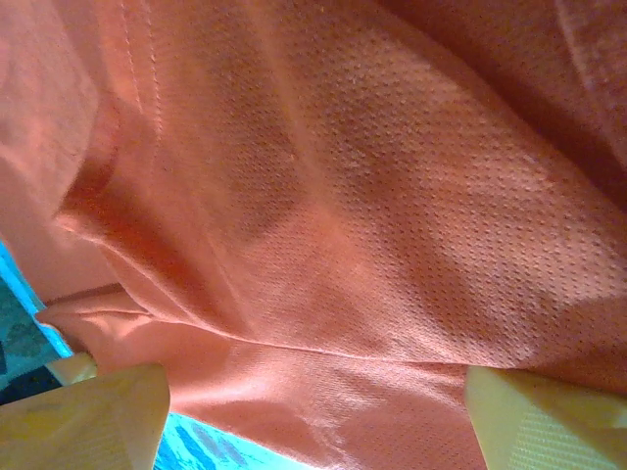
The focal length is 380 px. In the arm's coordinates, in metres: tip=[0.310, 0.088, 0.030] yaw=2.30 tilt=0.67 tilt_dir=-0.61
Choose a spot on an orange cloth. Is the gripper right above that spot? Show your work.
Orange cloth: pixel (345, 201)
Going straight down, the gripper lands at: (353, 343)
Error right in the picture ≈ -0.004 m
Error up in the picture ≈ 0.042 m
Picture right, in the arm's axes = (cos(yaw), sin(yaw)) = (cos(2.30), sin(2.30)) = (-0.666, 0.746)
Picture up, in the arm's axes = (-sin(yaw), cos(yaw)) = (-0.746, -0.666)
Move = error right * picture right + error up * picture up = -0.004 * (-0.666, 0.746) + 0.042 * (-0.746, -0.666) = (-0.029, -0.031) m
Target = tip + move = (0.310, 0.088) + (-0.029, -0.031) = (0.281, 0.057) m
Length of the move = sqrt((-0.029)^2 + (-0.031)^2) = 0.042 m
Lined up (within 0.02 m)? 0.042 >= 0.02, so no
